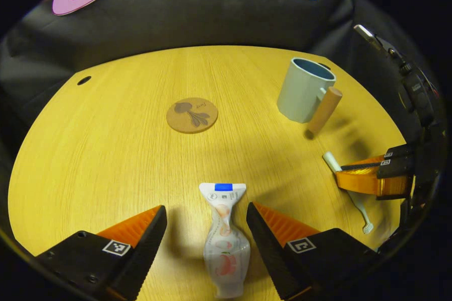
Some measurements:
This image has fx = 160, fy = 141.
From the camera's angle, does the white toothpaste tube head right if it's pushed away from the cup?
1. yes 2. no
2
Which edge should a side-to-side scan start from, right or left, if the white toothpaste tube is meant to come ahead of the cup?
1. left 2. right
1
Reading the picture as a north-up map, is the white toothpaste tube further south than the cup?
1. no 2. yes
2
